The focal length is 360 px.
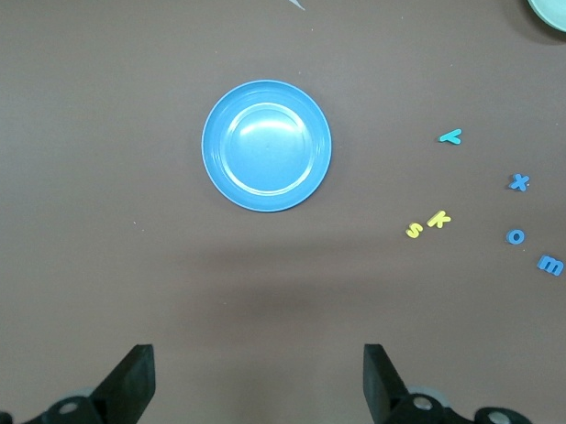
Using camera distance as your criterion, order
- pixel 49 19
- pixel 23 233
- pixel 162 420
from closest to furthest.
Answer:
pixel 49 19, pixel 23 233, pixel 162 420

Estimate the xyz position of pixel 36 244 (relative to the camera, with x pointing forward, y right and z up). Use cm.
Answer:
(59.4, -41.7, -5.6)

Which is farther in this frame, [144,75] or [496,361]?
[496,361]

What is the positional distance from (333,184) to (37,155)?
0.482m

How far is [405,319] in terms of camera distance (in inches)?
23.57

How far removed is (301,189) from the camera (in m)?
0.560

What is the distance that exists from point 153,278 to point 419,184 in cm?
46.6

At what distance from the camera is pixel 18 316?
2.008ft

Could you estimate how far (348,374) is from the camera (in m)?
0.615

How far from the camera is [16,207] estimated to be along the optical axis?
0.586m

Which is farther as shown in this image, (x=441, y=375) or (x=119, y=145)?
(x=441, y=375)

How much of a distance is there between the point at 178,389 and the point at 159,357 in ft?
0.227

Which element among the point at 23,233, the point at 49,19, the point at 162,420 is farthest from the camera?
the point at 162,420

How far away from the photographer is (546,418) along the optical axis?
0.617 metres

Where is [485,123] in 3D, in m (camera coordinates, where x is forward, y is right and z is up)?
(0.553, 0.316, 0.139)

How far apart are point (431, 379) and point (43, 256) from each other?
2.300ft

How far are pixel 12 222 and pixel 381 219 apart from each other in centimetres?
61.3

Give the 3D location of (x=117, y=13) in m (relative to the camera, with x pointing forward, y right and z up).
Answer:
(0.543, -0.252, 0.303)

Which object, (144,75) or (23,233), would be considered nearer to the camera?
(144,75)

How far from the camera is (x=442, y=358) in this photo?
607 millimetres

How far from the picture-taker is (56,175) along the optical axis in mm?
578

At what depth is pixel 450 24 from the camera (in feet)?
1.756

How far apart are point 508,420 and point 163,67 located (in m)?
0.591
